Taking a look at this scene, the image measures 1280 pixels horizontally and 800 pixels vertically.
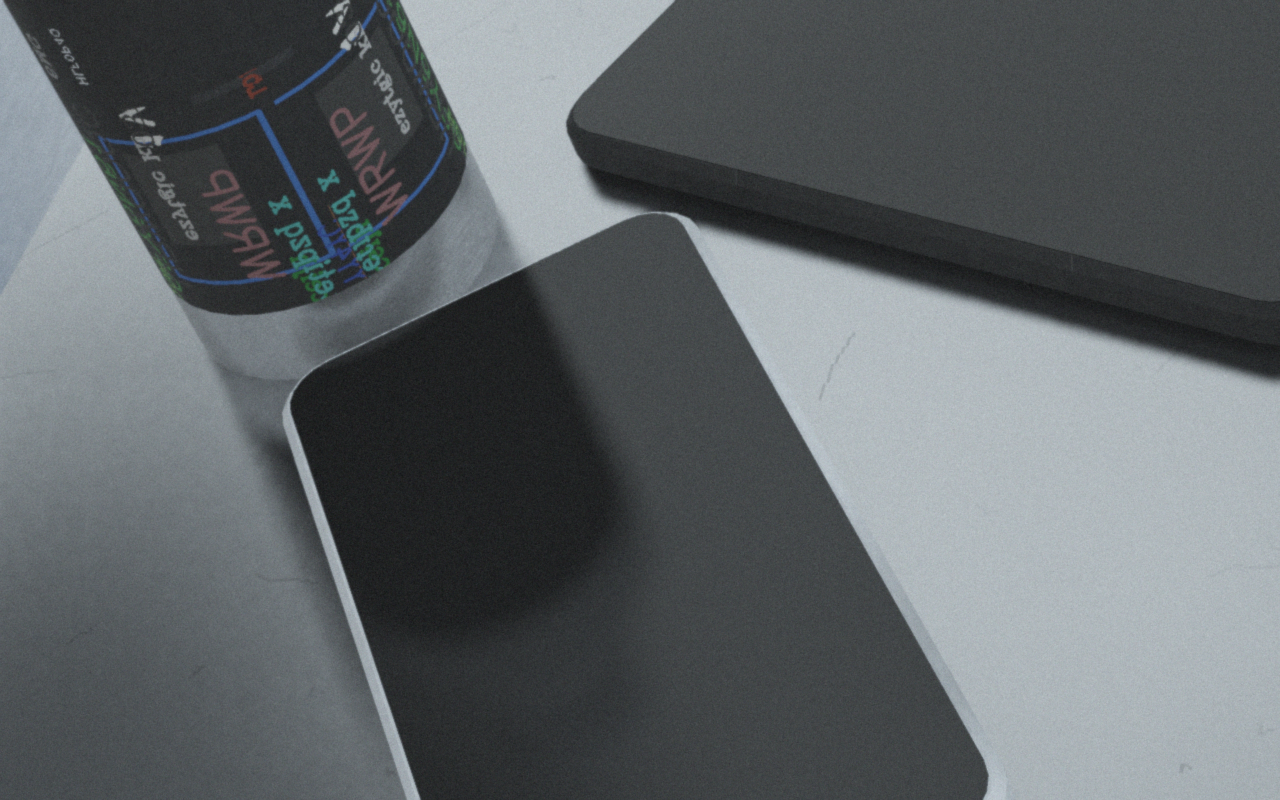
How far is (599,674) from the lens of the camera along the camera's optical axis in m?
0.428

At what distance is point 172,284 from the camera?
1.693 feet

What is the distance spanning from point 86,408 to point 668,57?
0.118 m

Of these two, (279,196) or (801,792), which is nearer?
(801,792)

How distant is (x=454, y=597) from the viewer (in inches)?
17.70

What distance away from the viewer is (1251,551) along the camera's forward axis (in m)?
0.414

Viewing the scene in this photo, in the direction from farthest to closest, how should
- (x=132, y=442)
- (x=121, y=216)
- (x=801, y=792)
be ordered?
(x=121, y=216)
(x=132, y=442)
(x=801, y=792)

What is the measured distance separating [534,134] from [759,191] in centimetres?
6.1

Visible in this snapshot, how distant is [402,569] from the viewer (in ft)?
1.503

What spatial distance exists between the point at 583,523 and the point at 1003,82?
10.6 centimetres

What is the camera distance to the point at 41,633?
0.490m

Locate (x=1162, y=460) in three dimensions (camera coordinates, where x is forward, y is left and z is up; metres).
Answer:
(0.433, -0.074, -0.009)

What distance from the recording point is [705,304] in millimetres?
480

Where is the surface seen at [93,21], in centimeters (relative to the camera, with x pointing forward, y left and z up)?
(46.8, 8.4, 5.8)

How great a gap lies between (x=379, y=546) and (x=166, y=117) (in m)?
0.077

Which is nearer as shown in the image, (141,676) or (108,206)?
(141,676)

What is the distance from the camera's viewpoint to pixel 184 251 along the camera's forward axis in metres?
0.502

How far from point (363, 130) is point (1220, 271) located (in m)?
0.139

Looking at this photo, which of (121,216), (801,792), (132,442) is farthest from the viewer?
(121,216)

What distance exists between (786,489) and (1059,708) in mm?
58

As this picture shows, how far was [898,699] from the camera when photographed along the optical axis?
15.95 inches

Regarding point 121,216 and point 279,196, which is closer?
point 279,196

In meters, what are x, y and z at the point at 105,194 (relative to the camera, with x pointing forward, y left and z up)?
(0.579, 0.101, 0.039)
